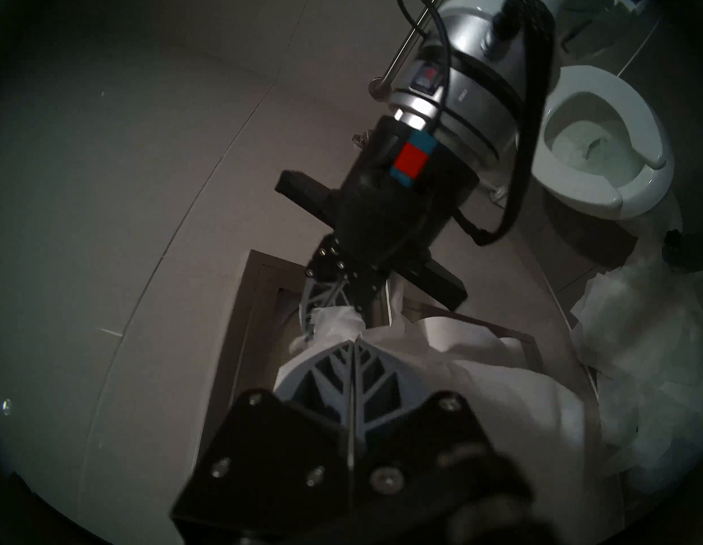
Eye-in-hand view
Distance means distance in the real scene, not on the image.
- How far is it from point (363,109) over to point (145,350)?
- 111.1 centimeters
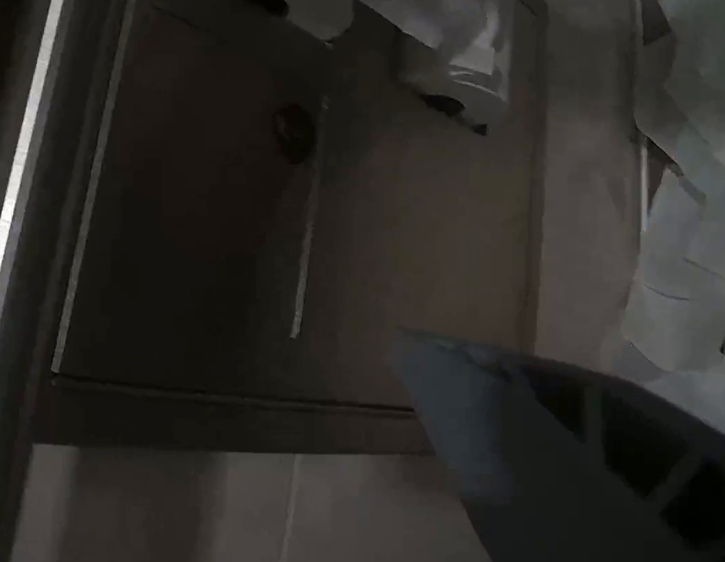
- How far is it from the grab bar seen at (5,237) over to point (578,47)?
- 74.5 centimeters
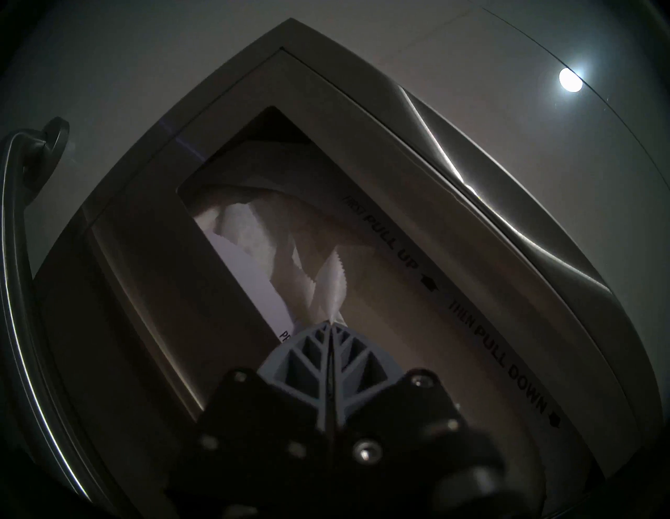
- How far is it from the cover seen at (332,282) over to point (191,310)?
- 7.5 centimeters
